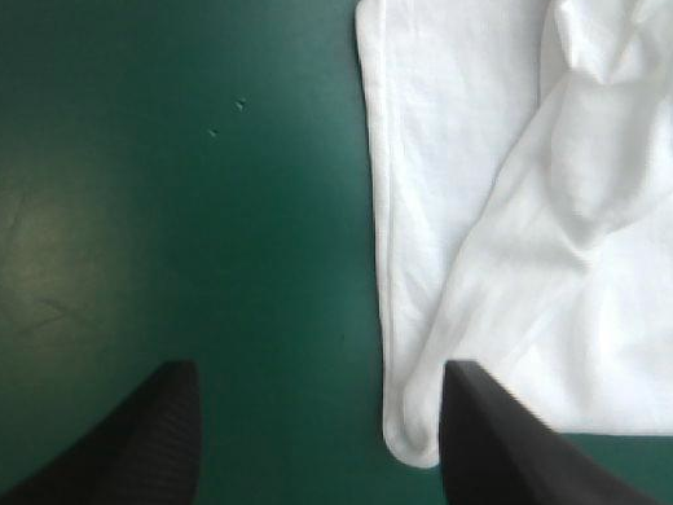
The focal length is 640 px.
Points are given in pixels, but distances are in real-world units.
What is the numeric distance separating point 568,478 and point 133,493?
5.4 cm

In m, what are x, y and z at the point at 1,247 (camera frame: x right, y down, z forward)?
(-0.116, -0.002, 0.221)

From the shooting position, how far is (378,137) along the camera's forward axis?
0.219 metres

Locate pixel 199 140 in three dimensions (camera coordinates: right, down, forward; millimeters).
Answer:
(-47, -39, 218)

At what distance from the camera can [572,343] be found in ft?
0.764

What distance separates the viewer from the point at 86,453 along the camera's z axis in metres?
0.084

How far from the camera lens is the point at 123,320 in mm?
228

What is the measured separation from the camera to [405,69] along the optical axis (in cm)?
21.6

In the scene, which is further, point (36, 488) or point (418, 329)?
point (418, 329)

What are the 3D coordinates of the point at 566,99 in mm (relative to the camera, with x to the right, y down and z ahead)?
(73, -49, 206)

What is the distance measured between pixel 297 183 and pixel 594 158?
0.313 feet

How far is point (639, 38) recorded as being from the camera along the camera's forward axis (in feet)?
0.638

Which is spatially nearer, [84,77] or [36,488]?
[36,488]

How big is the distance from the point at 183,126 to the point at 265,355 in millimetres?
86

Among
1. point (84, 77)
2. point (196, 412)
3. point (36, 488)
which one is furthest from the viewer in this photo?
point (84, 77)

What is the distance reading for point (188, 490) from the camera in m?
0.111

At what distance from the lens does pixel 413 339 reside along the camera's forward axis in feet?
0.749

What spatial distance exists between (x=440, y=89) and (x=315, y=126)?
44 millimetres

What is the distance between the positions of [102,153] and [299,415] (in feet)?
0.383

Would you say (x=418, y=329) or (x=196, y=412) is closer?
(x=196, y=412)

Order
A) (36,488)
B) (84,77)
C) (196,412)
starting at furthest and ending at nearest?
1. (84,77)
2. (196,412)
3. (36,488)

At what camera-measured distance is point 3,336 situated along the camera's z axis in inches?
8.91

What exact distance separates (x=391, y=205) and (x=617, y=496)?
0.504ft
